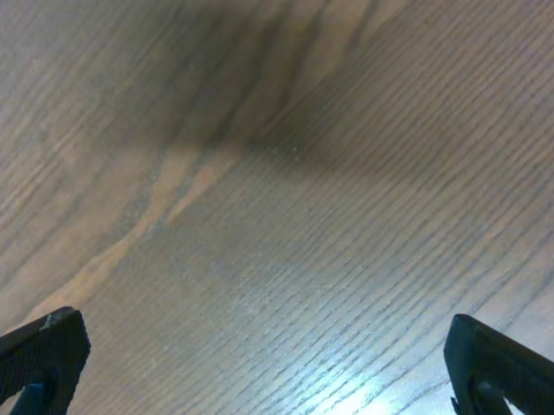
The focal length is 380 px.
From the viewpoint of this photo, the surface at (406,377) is 204 mm away.
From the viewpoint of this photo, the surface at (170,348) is 224 mm away.
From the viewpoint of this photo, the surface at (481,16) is 199 mm away.
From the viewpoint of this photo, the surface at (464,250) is 200 mm away.
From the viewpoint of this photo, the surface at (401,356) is 205 mm away.
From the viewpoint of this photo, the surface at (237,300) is 218 mm away.
